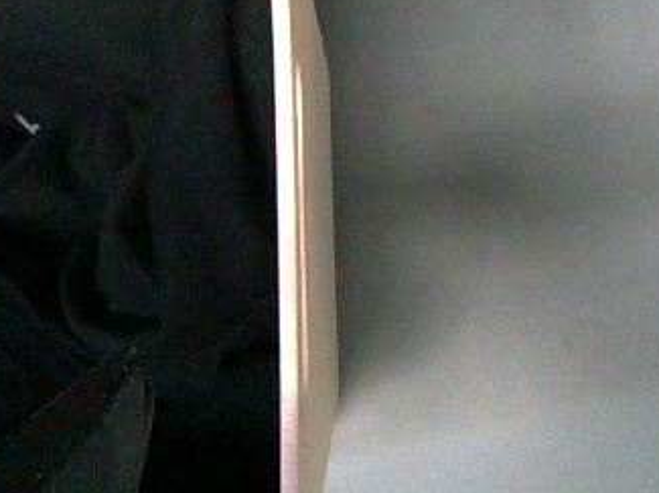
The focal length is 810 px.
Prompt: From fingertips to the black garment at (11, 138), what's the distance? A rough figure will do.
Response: 11 inches.

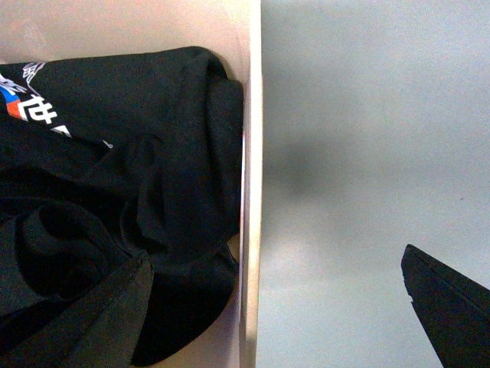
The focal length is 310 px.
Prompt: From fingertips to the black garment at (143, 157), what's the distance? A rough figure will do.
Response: 8 inches.

